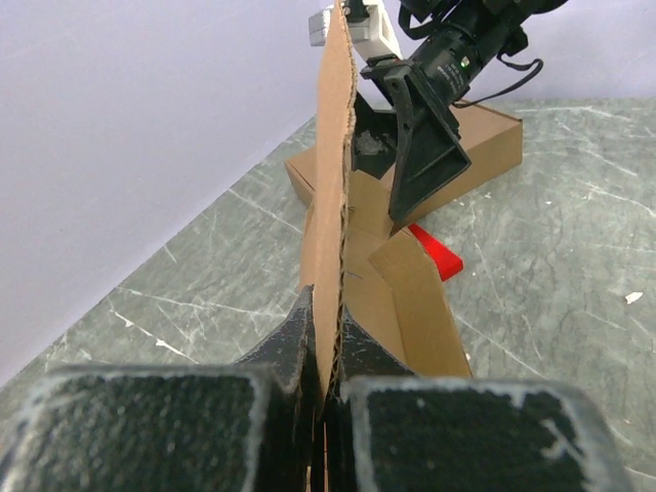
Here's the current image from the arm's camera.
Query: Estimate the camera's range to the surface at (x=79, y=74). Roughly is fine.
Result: Roughly 51 centimeters.
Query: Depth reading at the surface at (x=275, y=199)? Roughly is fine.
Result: Roughly 63 centimeters.
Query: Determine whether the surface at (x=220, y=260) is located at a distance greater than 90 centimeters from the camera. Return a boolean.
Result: False
